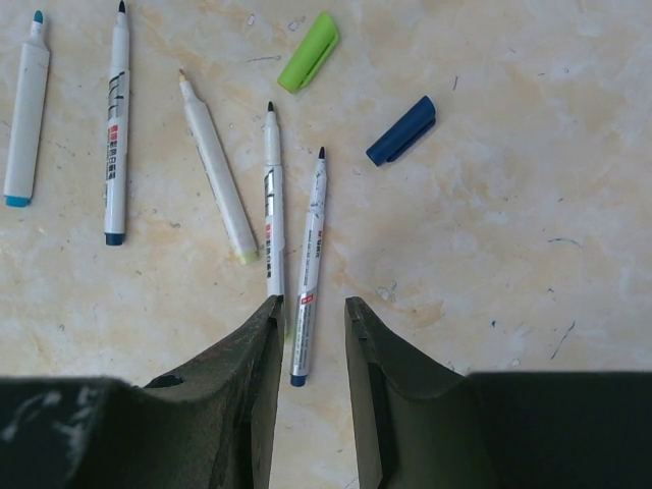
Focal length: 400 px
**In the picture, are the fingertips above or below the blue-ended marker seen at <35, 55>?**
below

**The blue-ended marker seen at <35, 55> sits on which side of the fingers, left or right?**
left

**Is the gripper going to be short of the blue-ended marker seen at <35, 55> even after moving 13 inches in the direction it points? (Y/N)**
N

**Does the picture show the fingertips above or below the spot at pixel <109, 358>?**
above

